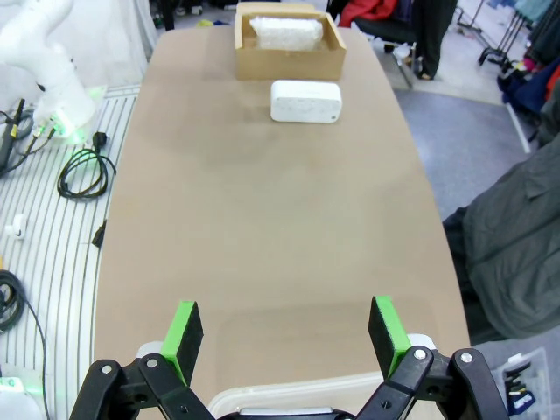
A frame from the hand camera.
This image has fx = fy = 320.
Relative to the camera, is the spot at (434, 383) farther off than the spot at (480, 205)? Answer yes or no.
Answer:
No
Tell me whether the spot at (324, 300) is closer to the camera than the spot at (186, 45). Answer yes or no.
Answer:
Yes
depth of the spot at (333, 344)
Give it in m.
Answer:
0.431
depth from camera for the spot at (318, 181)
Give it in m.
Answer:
0.560
